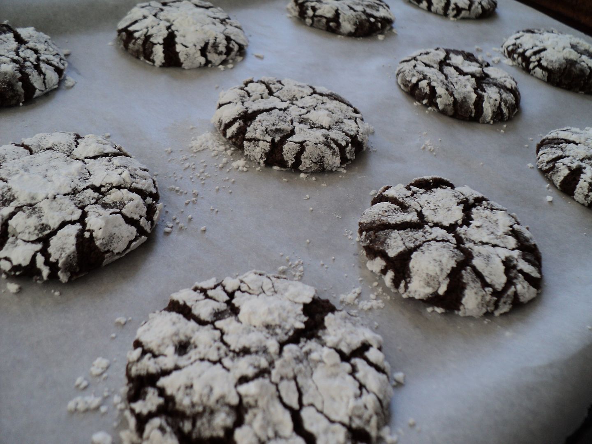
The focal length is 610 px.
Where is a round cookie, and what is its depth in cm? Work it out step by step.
Location: (450, 247)
Opposite edges: (363, 213), (539, 283)
Apparent span = √((539 − 363)² + (283 − 213)²) = 189 px
Actual span ≈ 5.3 cm
Distance = focal length × actual span / apparent span = 610 × 5.3 / 189 = 17.1 cm
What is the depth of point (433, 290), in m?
0.16
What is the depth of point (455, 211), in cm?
18.1
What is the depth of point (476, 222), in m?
0.18
